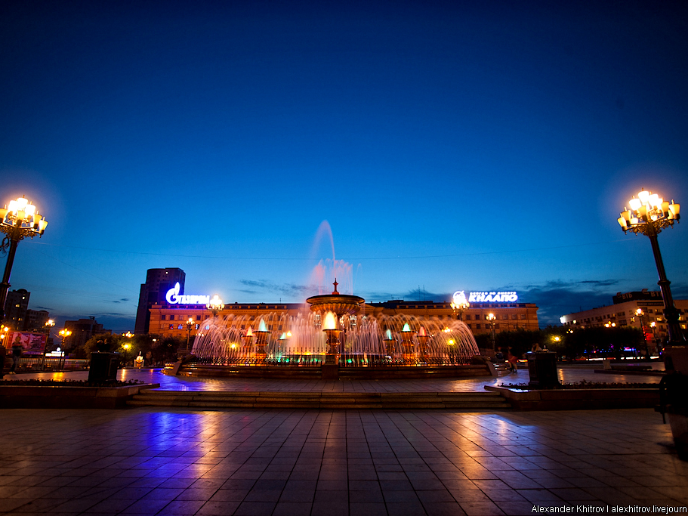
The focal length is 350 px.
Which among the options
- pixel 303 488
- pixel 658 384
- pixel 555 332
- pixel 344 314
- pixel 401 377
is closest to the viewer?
pixel 303 488

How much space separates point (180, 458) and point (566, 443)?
754 centimetres

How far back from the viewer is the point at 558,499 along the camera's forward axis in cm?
468

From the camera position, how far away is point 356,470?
5718 mm

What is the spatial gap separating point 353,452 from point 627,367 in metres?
26.0

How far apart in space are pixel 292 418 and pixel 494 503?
6733 mm

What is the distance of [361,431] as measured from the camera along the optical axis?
8430mm

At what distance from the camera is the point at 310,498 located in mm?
4598

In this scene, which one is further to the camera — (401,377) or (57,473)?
(401,377)

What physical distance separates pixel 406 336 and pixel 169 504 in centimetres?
2900

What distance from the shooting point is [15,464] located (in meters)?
5.75

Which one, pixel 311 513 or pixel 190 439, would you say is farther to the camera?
pixel 190 439

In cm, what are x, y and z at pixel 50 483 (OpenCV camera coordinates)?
(-433, 333, 499)

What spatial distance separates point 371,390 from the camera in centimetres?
1387

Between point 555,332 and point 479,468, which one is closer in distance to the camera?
point 479,468

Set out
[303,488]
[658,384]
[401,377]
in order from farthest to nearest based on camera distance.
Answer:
[401,377] → [658,384] → [303,488]

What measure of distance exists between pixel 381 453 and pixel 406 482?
150 centimetres

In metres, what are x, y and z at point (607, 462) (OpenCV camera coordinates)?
(4.43, 3.48, 6.12)

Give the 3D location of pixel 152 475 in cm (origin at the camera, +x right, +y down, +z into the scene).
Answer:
(-299, 340, 533)

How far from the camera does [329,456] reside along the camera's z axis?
6.42m

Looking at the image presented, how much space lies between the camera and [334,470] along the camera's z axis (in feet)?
18.7

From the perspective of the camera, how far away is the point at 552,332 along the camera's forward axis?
218 feet

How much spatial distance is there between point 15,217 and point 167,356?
53013 millimetres
